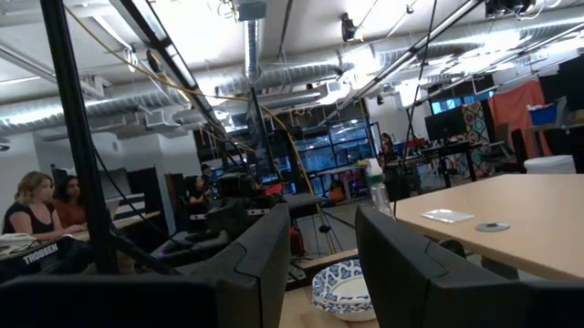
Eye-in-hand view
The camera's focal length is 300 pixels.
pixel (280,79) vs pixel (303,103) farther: pixel (303,103)
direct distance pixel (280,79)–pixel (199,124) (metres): 1.7
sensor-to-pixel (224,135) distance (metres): 5.2
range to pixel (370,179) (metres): 0.7
